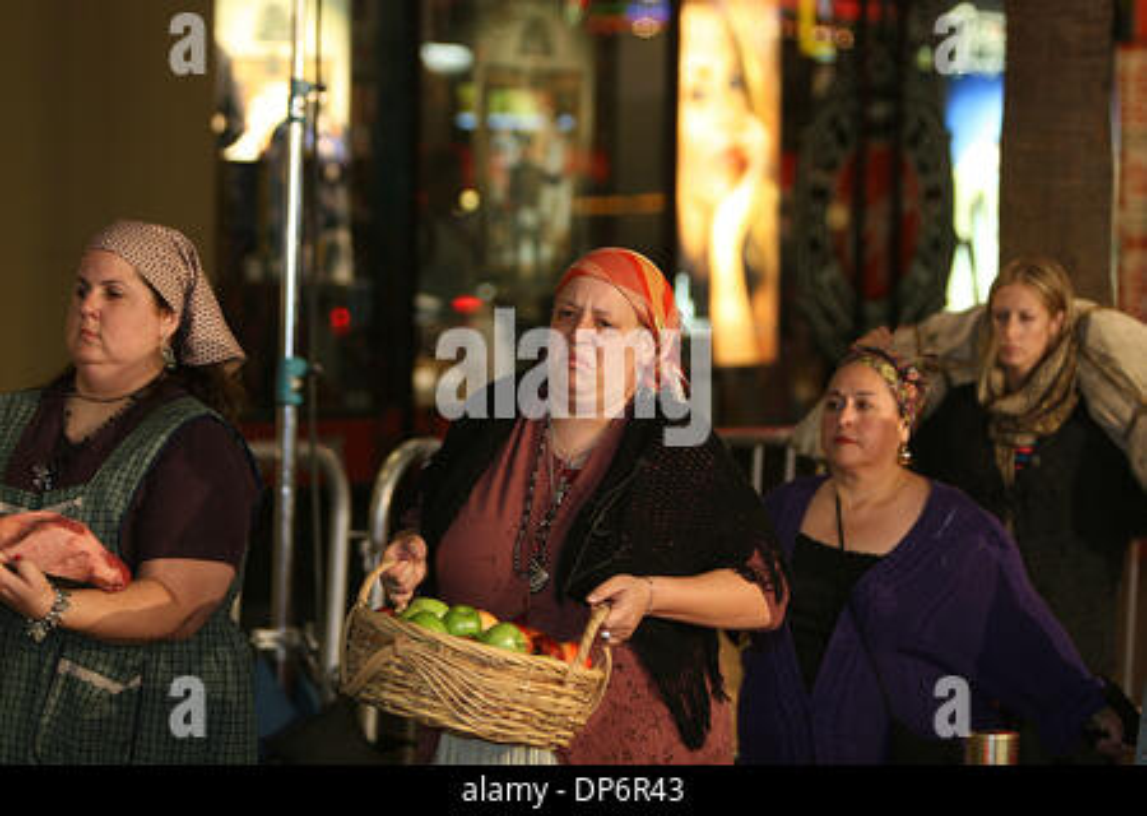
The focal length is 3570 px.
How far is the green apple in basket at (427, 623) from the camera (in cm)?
611.2
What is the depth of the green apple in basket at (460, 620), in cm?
613.5
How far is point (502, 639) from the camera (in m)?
6.059
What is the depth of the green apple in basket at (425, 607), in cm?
624.5
